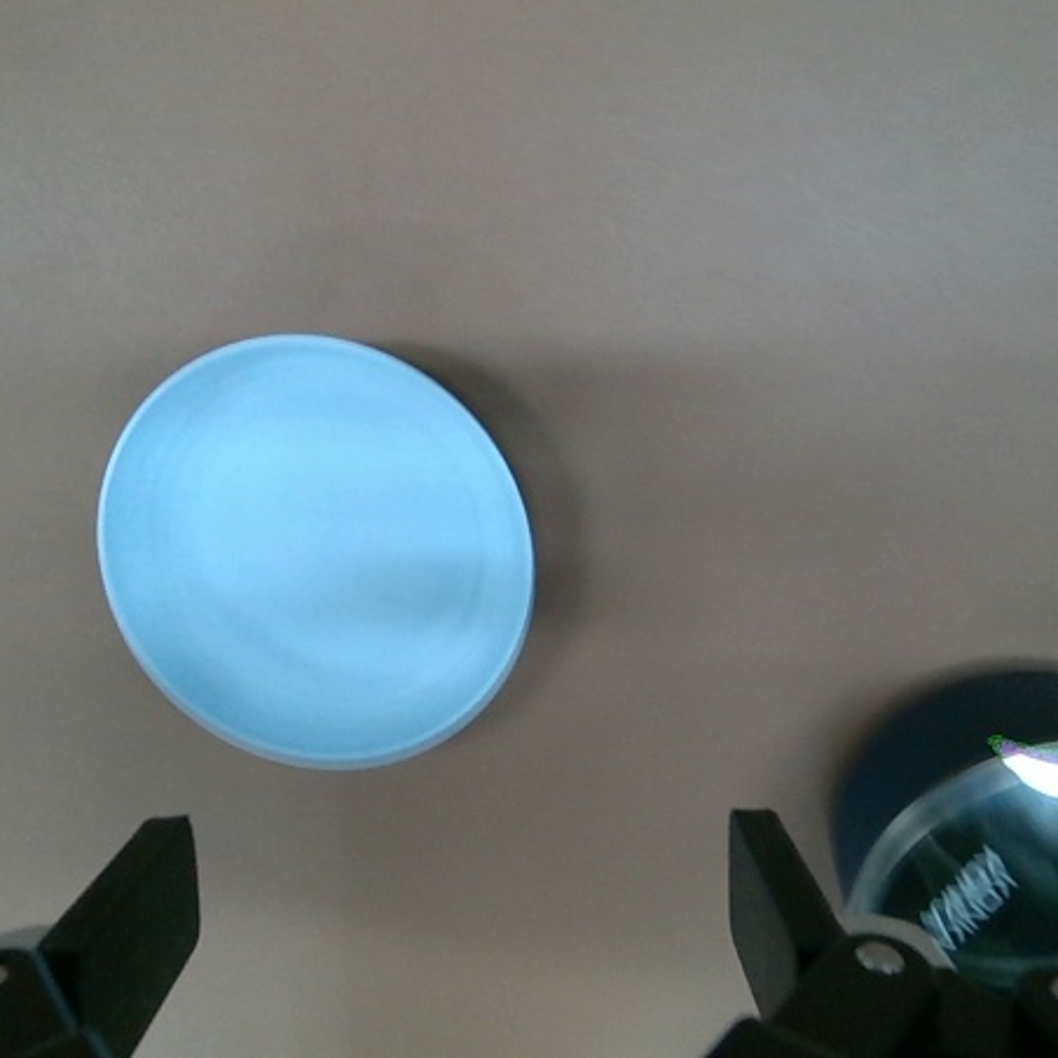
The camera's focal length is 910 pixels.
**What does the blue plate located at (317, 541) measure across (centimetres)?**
around 20.0 cm

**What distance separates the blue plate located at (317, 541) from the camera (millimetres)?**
around 423 mm

